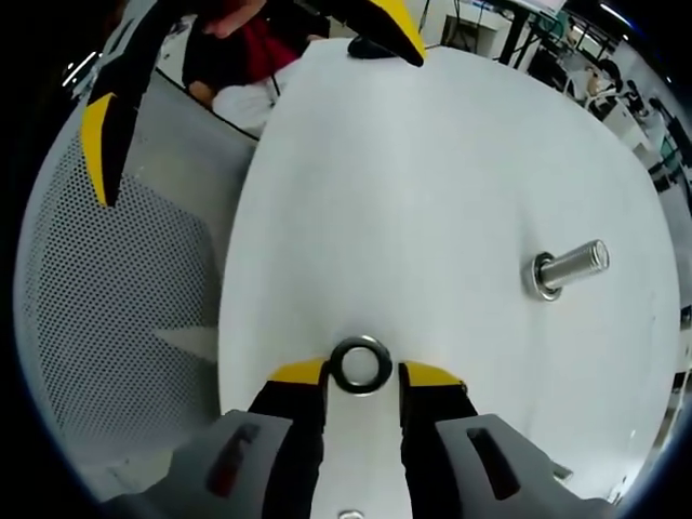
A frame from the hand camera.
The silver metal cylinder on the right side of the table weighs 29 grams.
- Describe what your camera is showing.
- Black and yellow gripper fingers are on either side of a metal ring over a white table, with a silver cylinder and another ring to the right and a person and a cluttered room in the background.
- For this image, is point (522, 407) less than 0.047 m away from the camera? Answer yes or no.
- No
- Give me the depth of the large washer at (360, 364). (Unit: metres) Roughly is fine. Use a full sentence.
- Looking through the camera, the large washer at (360, 364) is about 0.12 m away.
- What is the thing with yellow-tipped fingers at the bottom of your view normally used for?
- It is used for grasping and holding objects.
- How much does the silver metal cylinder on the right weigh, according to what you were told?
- 29 grams
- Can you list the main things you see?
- Gripper fingers, metal rings, a metal cylinder, a white table, a perforated panel, a person
